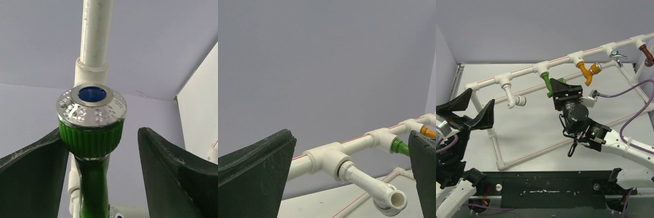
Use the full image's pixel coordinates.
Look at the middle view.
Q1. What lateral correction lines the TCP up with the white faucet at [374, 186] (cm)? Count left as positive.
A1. -2.6

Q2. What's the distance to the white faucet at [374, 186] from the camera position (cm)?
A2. 23.0

